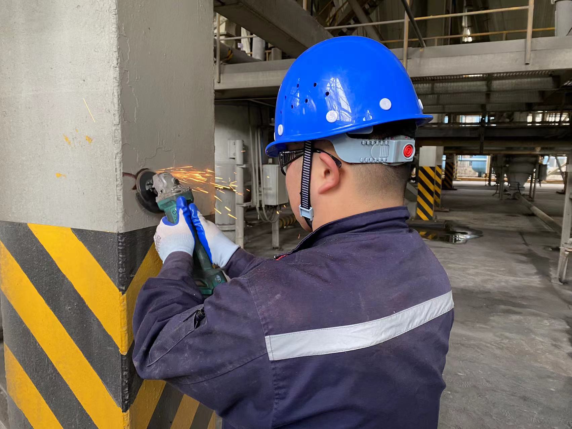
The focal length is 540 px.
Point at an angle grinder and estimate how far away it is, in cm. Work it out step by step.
Position in the image: (166, 203)
Edge pixels: (146, 168), (215, 286)
Apparent span = sqrt((215 - 146)^2 + (286 - 168)^2) = 137 px
Real span: about 30.1 cm
Distance from the camera = focal length * real span / apparent span = 540 * 30.1 / 137 = 118.6 cm
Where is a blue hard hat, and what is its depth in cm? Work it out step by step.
Position in the image: (342, 92)
Edge pixels: (276, 110), (408, 75)
Apparent span = sqrt((408 - 276)^2 + (110 - 75)^2) = 137 px
Real span: about 26.9 cm
Distance from the camera = focal length * real span / apparent span = 540 * 26.9 / 137 = 106.0 cm
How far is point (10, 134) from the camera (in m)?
1.247
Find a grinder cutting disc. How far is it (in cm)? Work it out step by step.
Position in the image: (146, 190)
Edge pixels: (141, 170), (151, 212)
Apparent span = sqrt((151 - 141)^2 + (212 - 170)^2) = 43 px
Real span: about 9.5 cm
Distance from the camera = focal length * real span / apparent span = 540 * 9.5 / 43 = 119.3 cm
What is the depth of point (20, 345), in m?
1.344
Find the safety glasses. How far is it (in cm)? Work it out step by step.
Position in the image: (297, 154)
Edge pixels: (278, 158), (340, 160)
Apparent span = sqrt((340 - 278)^2 + (160 - 158)^2) = 62 px
Real span: about 13.3 cm
Distance from the camera = focal length * real span / apparent span = 540 * 13.3 / 62 = 115.8 cm
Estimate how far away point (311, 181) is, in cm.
107.8
